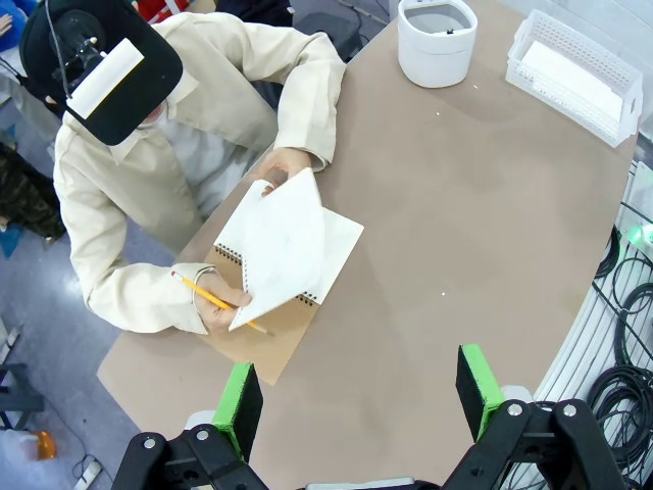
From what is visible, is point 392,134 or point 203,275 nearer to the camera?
point 203,275

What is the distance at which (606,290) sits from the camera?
2.001 ft

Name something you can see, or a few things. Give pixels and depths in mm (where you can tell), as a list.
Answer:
- orange pencil [214, 298]: 497 mm
- sheet [280, 247]

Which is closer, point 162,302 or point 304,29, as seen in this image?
point 162,302

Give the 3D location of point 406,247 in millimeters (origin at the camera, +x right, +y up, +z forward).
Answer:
(122, 4, 553)

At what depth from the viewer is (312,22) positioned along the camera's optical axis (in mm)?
1390

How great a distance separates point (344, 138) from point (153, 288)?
0.403 meters

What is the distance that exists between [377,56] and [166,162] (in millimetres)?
458

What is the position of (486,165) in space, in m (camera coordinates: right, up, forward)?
(0.270, 0.143, 0.575)

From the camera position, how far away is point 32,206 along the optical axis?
1404 mm

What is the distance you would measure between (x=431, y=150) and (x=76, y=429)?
75.14 inches

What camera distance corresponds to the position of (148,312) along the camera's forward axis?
0.526m

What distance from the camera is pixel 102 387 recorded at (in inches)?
55.50

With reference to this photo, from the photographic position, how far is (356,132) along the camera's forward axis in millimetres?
624

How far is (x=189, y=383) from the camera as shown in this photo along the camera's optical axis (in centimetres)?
53.3

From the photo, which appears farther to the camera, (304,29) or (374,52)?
(304,29)

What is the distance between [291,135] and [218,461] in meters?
0.534

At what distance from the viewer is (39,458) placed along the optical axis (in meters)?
1.207
